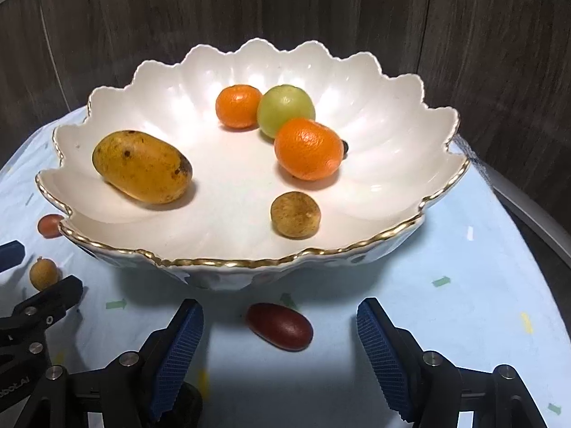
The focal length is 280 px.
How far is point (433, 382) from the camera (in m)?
0.062
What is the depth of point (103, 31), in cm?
32.7
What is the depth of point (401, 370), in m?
0.071
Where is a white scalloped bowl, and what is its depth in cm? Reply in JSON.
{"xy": [215, 238], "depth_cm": 16.2}
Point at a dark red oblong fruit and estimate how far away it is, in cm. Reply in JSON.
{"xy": [281, 326], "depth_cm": 12.2}
